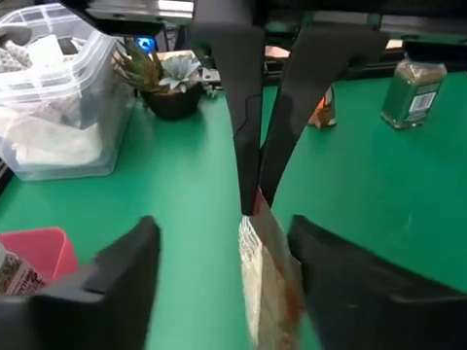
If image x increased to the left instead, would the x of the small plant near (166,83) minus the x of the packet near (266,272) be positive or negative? positive
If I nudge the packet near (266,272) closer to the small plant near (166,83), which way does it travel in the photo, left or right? left
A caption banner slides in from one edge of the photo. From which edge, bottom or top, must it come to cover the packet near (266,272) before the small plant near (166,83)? bottom
